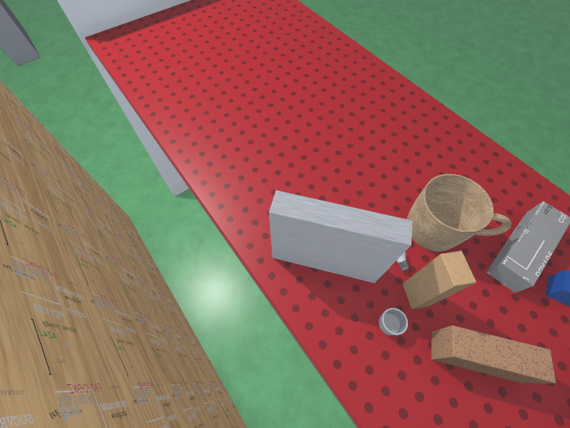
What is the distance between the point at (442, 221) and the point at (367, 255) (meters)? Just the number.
0.20
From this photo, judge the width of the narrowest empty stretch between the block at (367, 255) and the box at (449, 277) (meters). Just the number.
0.04
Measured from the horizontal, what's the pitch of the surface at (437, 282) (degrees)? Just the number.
90
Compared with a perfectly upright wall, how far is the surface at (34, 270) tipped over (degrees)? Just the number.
0
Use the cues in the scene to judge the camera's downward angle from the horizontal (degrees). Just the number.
61
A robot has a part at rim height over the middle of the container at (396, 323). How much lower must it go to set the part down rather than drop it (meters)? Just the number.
0.02
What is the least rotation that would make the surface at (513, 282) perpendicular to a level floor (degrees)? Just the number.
0
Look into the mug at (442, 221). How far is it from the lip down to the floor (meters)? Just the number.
0.08
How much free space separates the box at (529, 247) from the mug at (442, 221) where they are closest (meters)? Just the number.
0.02
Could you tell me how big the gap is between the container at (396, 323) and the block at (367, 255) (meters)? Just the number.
0.04
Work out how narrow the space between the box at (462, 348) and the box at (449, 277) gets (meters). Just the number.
0.03
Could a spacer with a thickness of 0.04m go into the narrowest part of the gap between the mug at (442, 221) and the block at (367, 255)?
yes
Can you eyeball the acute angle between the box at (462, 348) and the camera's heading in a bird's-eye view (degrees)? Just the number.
77
